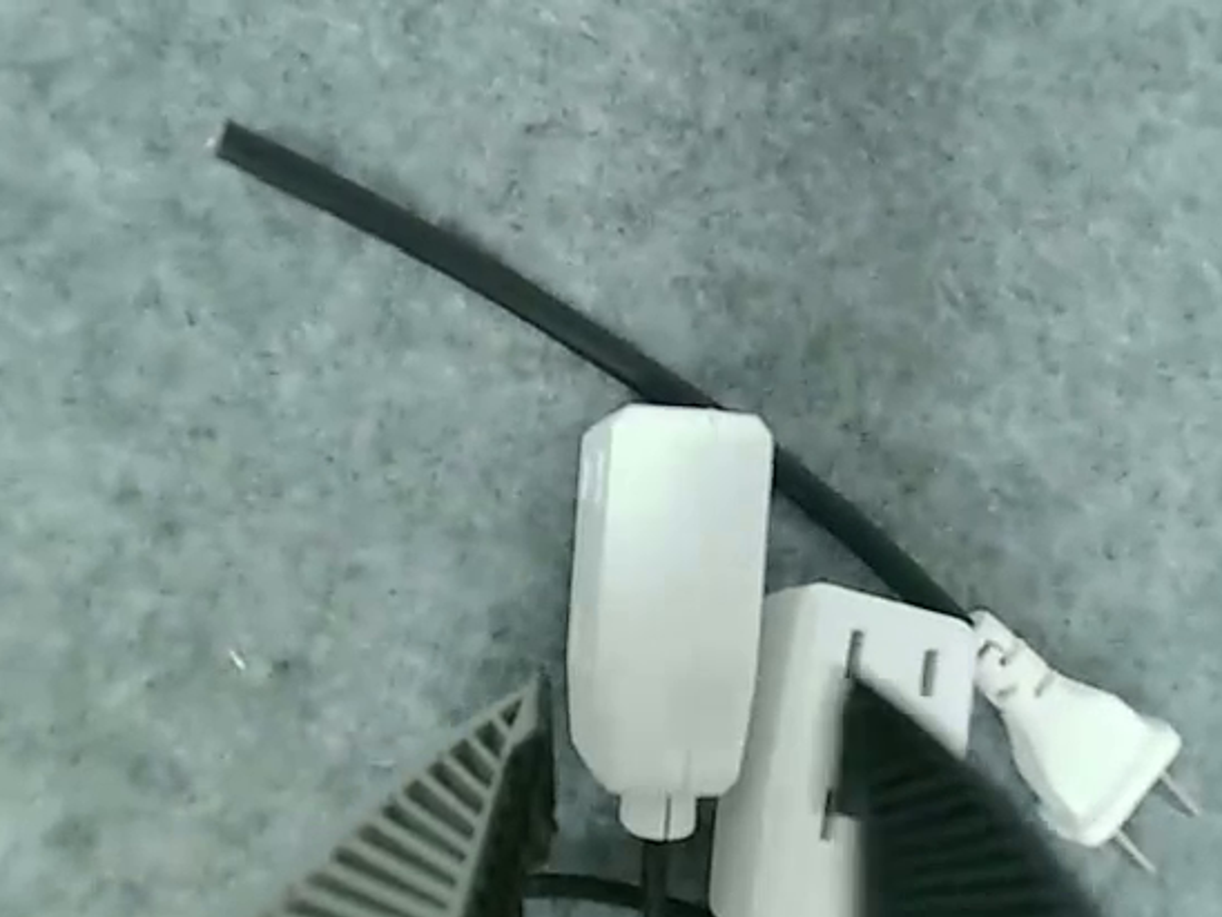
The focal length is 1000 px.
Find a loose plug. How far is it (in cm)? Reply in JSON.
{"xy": [1075, 748], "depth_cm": 16.3}
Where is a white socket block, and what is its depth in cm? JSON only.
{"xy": [665, 581], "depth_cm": 12.8}
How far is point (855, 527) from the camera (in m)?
0.162
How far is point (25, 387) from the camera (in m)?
0.133
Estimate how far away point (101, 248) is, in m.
0.135
